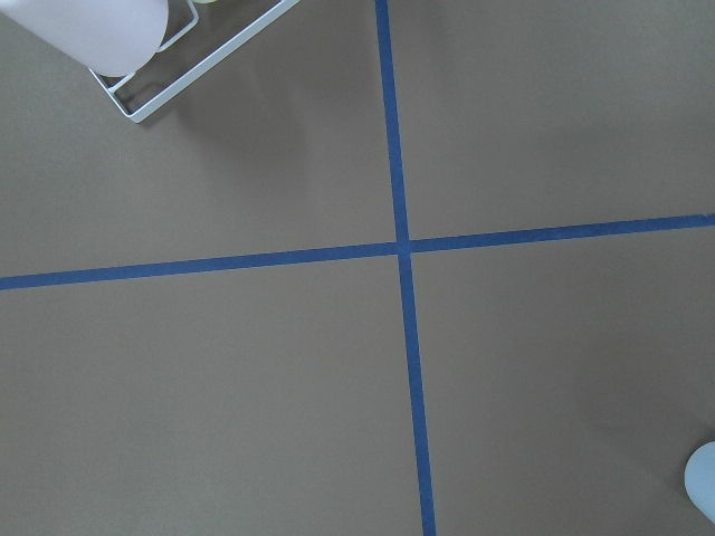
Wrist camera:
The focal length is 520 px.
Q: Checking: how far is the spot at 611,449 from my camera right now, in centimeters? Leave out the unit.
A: 39.9
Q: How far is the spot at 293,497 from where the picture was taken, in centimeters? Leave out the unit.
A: 40.7
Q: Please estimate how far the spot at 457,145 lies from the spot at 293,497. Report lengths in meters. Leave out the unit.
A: 0.305
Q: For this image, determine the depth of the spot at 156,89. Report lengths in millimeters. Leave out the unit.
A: 419
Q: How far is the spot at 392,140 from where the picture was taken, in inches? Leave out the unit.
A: 16.2
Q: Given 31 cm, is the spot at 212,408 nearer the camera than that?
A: no
